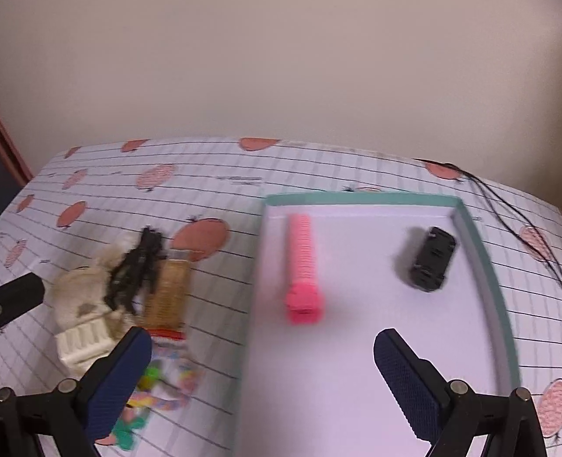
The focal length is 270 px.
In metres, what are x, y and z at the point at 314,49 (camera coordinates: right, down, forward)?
(0.057, -0.274, 0.344)

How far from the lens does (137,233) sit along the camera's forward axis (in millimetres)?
316

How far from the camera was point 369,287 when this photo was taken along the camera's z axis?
234 millimetres

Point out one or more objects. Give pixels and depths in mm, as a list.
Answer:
- teal-rimmed tray (483,259): 215 mm
- pink ribbed toy (302,266): 227 mm
- plush (85,309): 201 mm
- black toy car (431,259): 218 mm

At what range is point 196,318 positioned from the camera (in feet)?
0.761

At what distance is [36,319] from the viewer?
0.233m

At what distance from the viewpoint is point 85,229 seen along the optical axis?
1.116 feet

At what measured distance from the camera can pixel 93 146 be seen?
0.561 m

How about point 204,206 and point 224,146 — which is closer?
point 204,206

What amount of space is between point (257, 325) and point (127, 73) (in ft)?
1.920

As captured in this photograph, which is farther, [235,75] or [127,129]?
[127,129]

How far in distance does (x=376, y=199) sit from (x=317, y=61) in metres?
0.242

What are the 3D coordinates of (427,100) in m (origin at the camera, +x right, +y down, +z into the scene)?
(0.228, -0.200, 0.338)

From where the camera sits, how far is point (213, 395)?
183 mm

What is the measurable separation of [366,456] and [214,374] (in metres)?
0.142

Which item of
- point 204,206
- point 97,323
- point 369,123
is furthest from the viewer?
point 369,123

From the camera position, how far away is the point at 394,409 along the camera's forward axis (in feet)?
0.523

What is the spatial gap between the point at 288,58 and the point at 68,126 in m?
0.750
